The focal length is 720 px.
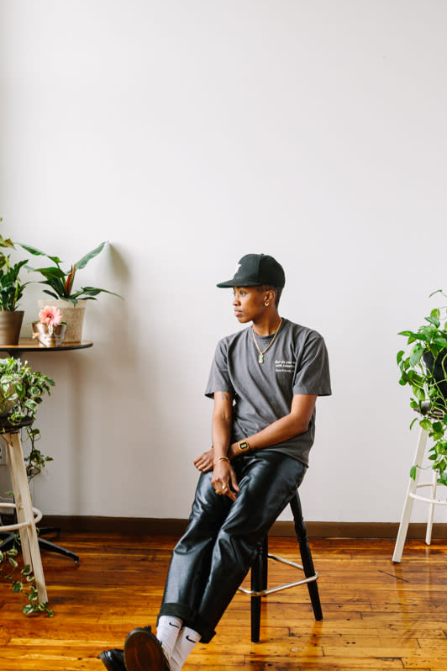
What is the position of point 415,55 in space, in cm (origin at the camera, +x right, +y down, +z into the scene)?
(90, -131, 338)

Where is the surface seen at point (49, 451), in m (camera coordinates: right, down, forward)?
(-0.87, 0.58, 3.58)

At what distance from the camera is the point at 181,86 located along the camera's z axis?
344 cm

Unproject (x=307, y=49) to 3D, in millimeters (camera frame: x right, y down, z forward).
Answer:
(396, -1335, 3393)

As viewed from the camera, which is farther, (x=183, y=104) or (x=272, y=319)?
(x=183, y=104)

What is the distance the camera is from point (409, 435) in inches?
138

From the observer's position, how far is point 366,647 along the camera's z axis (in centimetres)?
246

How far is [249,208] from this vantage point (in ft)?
11.3

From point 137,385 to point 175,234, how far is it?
30.0 inches

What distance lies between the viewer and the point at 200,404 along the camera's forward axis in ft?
11.6

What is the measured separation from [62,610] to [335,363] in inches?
65.4

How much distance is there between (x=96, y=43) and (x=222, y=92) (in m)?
0.64

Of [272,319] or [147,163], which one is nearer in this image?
[272,319]

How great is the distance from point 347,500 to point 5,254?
208cm

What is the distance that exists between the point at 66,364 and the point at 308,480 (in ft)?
4.36

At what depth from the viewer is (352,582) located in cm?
300

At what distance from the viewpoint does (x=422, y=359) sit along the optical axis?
2.99m

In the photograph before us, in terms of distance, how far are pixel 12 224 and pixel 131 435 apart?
46.6 inches

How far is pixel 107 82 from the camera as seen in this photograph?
11.3ft

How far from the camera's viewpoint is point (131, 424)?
140 inches
